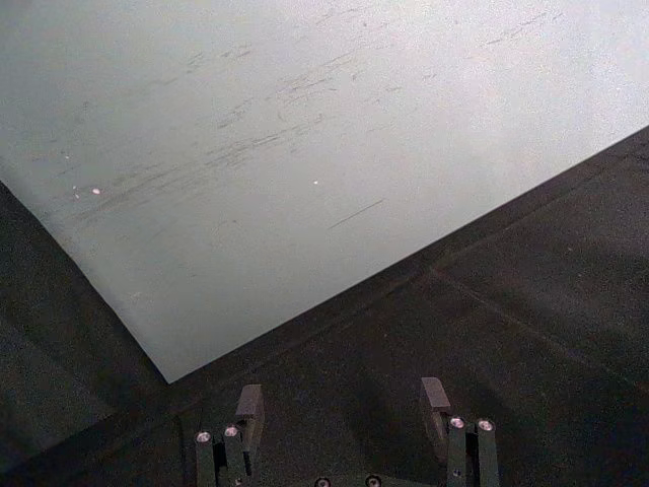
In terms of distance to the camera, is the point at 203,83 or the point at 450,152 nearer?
the point at 203,83

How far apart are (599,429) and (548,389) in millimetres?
36

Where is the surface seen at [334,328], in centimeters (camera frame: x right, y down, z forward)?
(0.8, 9.0, 39.5)

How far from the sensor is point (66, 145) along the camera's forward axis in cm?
57.9

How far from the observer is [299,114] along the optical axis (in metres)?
0.68

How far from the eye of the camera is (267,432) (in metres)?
0.32

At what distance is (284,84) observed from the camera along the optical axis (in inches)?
25.68

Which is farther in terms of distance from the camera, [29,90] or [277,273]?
[277,273]

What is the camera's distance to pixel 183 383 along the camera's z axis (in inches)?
16.16

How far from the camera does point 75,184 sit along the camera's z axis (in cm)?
59.7

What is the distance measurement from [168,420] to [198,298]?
356 mm

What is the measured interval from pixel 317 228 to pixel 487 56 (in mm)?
463

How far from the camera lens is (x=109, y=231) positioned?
2.077 ft

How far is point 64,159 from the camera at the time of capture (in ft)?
1.91

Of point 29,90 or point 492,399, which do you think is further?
point 29,90

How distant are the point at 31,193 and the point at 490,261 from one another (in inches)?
24.87

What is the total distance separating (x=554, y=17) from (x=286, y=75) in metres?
0.56

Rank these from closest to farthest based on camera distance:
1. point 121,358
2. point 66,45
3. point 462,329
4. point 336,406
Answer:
1. point 336,406
2. point 462,329
3. point 66,45
4. point 121,358

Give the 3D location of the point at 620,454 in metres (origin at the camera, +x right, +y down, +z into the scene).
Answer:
(0.174, 0.128, 0.234)

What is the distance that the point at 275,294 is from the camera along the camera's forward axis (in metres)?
0.76

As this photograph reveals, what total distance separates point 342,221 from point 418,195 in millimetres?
168

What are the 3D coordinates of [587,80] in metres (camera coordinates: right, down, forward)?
(0.567, -0.340, 0.858)

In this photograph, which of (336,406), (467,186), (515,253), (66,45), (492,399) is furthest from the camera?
(467,186)
